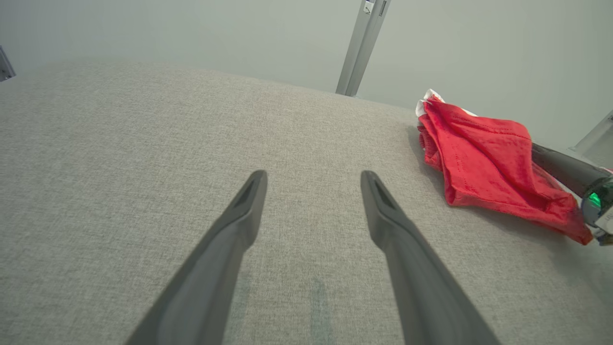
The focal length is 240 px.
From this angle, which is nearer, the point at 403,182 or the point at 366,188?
the point at 366,188

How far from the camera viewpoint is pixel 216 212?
0.17 meters

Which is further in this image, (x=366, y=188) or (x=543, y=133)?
(x=543, y=133)

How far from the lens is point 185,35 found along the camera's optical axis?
0.61m

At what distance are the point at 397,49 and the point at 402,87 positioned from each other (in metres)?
0.12

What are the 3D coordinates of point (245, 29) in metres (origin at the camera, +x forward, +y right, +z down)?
(0.602, -0.158, -0.355)

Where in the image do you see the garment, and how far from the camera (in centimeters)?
(483, 157), 23.1 centimeters

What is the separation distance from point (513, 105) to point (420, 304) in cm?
100.3

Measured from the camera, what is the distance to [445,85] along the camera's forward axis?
2.363ft

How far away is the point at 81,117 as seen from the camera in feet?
0.72

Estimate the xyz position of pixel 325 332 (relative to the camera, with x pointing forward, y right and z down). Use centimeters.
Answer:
(13.3, 1.1, 9.7)

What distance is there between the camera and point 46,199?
15.3cm

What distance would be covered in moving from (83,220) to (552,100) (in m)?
1.18

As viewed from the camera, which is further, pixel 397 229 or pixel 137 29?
pixel 137 29

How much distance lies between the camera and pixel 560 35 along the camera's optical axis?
618mm

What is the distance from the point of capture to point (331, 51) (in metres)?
0.65

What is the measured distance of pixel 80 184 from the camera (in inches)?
6.52

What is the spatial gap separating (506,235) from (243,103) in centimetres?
31.5
